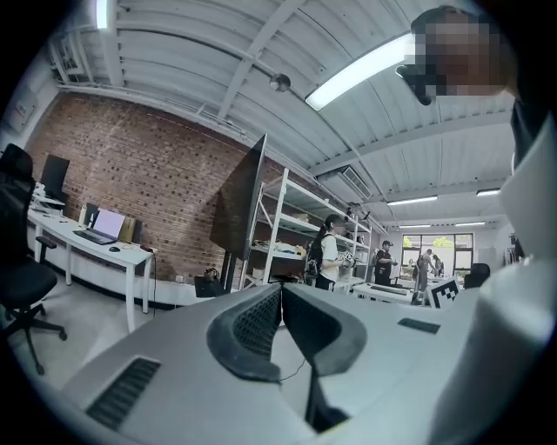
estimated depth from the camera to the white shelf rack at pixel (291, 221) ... 151cm.
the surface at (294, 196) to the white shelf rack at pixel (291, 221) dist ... 56cm.
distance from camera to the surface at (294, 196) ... 194cm.
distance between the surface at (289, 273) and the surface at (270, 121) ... 253cm.
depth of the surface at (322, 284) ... 121cm.
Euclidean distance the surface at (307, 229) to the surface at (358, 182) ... 162cm.
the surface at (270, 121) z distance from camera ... 177cm.
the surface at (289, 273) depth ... 216cm.
